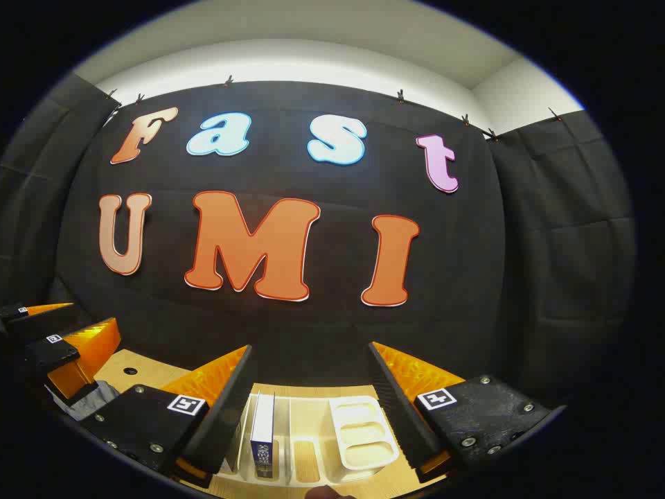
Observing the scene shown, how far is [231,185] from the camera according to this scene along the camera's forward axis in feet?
1.861

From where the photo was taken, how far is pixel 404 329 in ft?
2.194

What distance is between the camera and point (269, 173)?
0.587m

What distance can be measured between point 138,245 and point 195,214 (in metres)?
0.237

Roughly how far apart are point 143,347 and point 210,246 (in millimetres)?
515

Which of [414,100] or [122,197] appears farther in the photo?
[414,100]

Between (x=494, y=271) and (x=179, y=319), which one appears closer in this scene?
(x=179, y=319)

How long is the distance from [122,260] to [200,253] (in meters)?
0.323

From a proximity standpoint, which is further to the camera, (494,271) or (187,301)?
(494,271)

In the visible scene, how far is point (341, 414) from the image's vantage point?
1.068 ft

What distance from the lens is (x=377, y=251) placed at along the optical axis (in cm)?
64.0

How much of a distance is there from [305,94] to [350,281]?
0.755 m

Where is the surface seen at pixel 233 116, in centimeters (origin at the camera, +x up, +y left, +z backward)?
(52.2, 31.7, -57.7)

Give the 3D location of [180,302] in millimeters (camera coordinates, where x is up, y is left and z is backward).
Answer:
(-182, 454, -538)

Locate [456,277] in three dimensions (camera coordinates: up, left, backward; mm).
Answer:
(-109, -451, -706)

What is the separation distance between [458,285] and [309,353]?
0.576 metres

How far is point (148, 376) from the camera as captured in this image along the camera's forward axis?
0.415 metres

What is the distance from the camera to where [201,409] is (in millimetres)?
53

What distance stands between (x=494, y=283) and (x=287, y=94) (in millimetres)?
1159

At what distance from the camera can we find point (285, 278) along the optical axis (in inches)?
23.16

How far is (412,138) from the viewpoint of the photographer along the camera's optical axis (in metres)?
0.679
